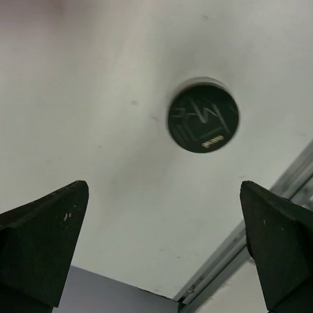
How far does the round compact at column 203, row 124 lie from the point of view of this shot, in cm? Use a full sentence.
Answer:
In this image, the depth of the round compact at column 203, row 124 is roughly 21.8 cm.
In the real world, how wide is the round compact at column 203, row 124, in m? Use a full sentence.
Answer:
The physical width of the round compact at column 203, row 124 comes out to 0.061 m.
